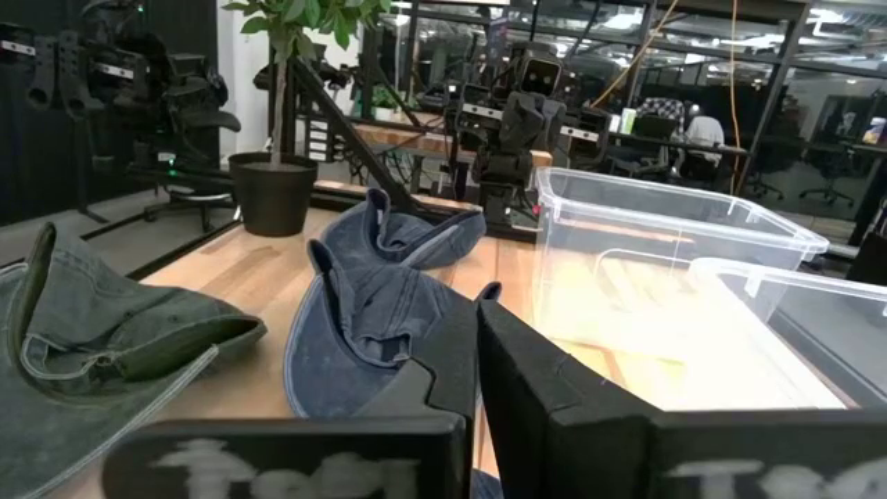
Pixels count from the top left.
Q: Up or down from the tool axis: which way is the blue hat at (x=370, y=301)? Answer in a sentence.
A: Shift down.
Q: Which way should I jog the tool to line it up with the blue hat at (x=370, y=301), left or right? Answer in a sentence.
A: The answer is left.
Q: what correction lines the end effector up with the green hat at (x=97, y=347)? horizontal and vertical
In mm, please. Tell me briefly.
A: 273 mm left and 135 mm down.
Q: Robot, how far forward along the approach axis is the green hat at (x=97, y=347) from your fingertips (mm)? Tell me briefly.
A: About 196 mm along the axis.
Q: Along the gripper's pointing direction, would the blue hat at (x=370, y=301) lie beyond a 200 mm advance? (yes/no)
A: Yes
